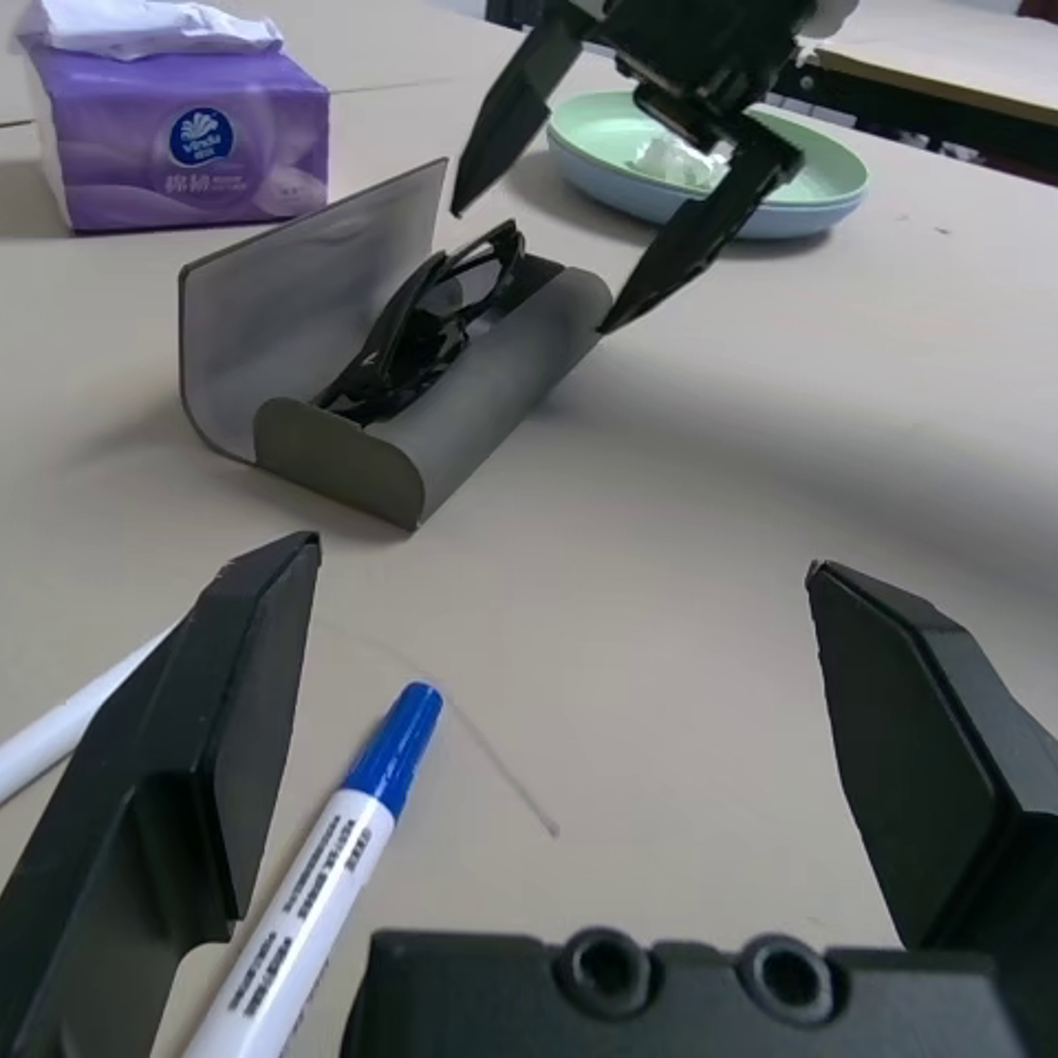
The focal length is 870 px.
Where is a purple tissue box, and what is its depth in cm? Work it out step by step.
Location: (179, 137)
Endpoints: (175, 225), (179, 54)
Span in pixels = sqrt((179 - 175)^2 + (225 - 54)^2) = 171 px
Real span ≈ 7.5 cm
Distance = focal length * real span / span in pixels = 870 * 7.5 / 171 = 38.2 cm
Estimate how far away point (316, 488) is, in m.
0.27
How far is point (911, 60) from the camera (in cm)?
127.3
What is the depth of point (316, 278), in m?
0.31
